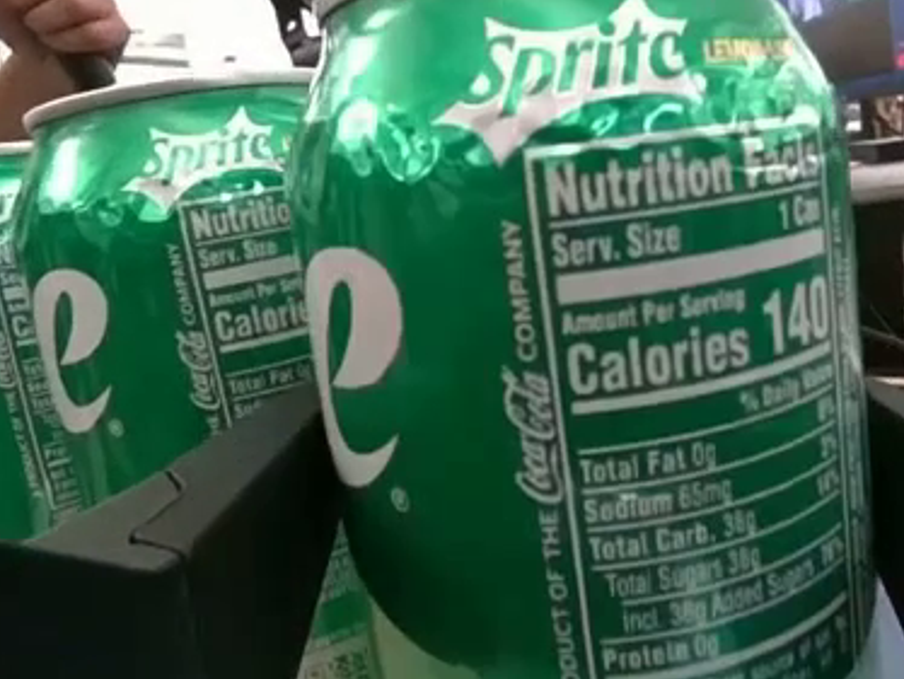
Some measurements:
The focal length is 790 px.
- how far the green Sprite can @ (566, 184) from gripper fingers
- about 4.9 cm
